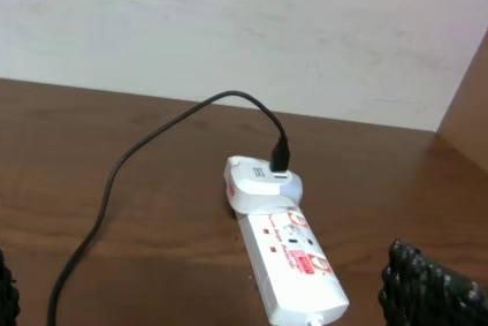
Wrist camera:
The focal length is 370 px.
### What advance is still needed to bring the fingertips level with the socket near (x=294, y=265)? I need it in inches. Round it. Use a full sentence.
The approach-axis offset between the TCP and the socket near (x=294, y=265) is 6 in.

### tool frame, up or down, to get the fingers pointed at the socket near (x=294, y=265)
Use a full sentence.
For pointing at the socket near (x=294, y=265), the required vertical shift in the gripper frame is down.

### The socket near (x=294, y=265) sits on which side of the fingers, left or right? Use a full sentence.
In this image, the socket near (x=294, y=265) sits on the gripper's right.

